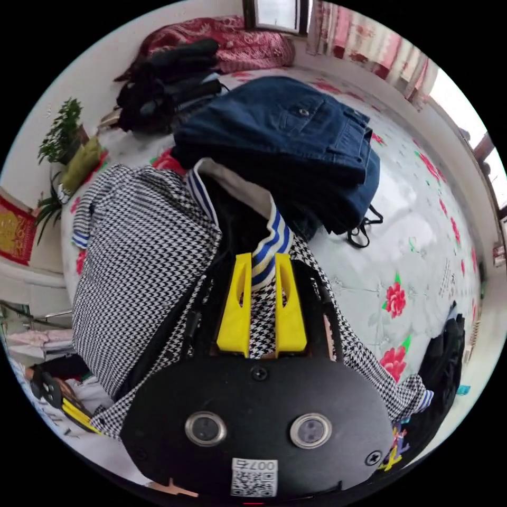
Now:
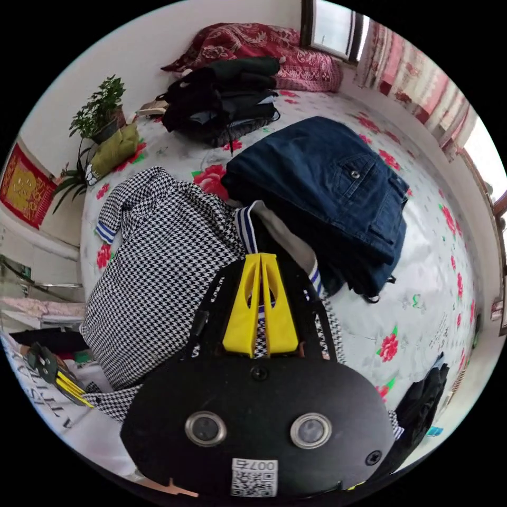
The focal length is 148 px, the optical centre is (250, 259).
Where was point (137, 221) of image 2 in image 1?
[100, 214]
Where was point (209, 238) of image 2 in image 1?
[165, 210]
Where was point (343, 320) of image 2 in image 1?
[331, 272]
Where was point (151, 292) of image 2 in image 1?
[120, 279]
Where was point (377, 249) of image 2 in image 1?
[341, 164]
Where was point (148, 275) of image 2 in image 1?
[115, 263]
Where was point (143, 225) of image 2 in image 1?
[106, 216]
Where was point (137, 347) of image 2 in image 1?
[117, 342]
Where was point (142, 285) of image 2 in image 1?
[111, 275]
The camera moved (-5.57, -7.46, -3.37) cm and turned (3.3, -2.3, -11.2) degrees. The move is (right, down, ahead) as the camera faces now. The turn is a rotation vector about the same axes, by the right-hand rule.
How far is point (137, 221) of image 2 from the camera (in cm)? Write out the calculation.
In image 1: (100, 214)
Lens distortion: too large to triangulate
Estimated depth ≈ 31.5 cm
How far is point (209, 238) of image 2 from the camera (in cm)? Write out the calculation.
In image 1: (165, 210)
Lens distortion: too large to triangulate
Estimated depth ≈ 32.6 cm
